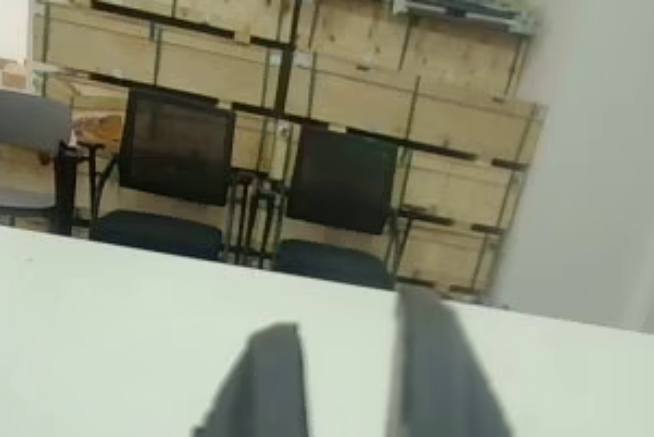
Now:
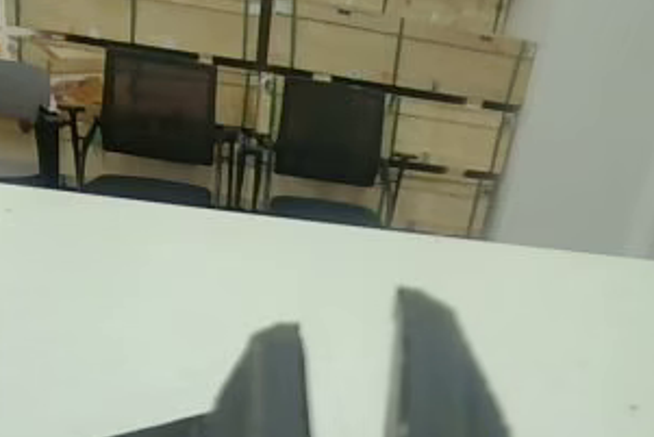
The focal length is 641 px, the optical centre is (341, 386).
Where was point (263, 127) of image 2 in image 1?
[278, 172]
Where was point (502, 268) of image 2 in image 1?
[514, 338]
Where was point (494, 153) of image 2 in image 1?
[501, 208]
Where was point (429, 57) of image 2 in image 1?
[441, 115]
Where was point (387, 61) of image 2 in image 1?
[401, 116]
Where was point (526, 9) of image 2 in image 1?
[538, 74]
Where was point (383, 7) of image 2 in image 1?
[399, 65]
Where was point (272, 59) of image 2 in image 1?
[290, 108]
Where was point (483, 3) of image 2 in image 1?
[496, 66]
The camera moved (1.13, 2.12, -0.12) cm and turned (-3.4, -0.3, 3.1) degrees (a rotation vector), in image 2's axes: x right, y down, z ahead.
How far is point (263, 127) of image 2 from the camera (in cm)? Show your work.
Same point in image 1: (278, 172)
Lens distortion: small
With the camera's turn undone = (278, 172) rotated by (3.4, 0.3, -3.1) degrees = (267, 133)
Parallax in y = 133 - 127 = 6 px, too small to triangulate
Depth by eye: about 250.7 cm
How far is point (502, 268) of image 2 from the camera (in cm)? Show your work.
Same point in image 1: (514, 338)
Lens distortion: small
With the camera's turn undone = (514, 338) rotated by (3.4, 0.3, -3.1) degrees = (515, 290)
Parallax in y = 290 - 268 = 22 px
Pixels from centre = 290 - 386 = -96 px
Depth = (focal length * move down - pixels from centre * move ahead) / parallax = (641 * 2.12 - (-96) * (-0.12)) / 22 = (1358.92 - 11.52) / 22 = 1347.4 / 22 = 61.2 cm
